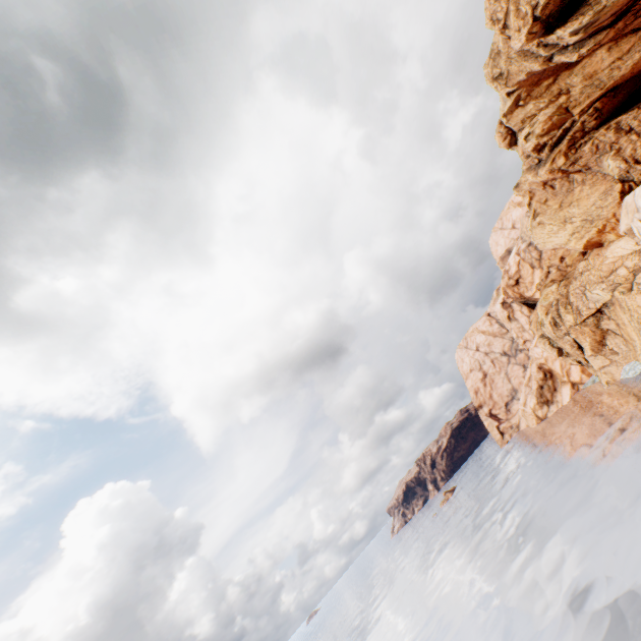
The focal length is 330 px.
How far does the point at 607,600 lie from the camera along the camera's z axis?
19.0 metres

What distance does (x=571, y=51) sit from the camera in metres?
28.2

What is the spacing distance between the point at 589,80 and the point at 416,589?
251 ft

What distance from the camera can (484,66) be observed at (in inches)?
1439

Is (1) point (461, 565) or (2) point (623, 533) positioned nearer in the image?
(2) point (623, 533)

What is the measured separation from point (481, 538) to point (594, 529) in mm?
26584

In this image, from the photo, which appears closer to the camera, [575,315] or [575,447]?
[575,447]

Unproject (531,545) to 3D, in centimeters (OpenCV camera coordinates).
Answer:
(2095, 2235, 3207)

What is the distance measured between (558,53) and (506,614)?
48673 millimetres

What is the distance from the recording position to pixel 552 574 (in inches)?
1006

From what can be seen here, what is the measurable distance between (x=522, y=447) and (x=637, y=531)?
173 feet

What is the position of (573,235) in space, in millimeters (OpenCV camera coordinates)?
(39804, -13318, 51240)

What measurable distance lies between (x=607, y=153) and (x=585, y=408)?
118 feet

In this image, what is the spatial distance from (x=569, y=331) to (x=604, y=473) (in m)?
29.1

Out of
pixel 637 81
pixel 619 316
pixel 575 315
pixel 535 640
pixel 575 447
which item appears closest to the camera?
pixel 535 640

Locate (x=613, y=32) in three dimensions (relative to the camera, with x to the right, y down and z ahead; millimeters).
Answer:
(23092, -22724, 25807)

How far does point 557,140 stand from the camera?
40.9m

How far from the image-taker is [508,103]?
38500 millimetres

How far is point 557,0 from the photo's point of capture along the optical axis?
907 inches

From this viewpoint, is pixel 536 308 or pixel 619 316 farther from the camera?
pixel 536 308

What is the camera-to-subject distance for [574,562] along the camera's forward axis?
80.0 feet

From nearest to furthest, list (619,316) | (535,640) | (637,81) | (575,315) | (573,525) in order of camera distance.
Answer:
(535,640)
(573,525)
(637,81)
(619,316)
(575,315)

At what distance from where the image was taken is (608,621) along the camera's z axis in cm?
1787
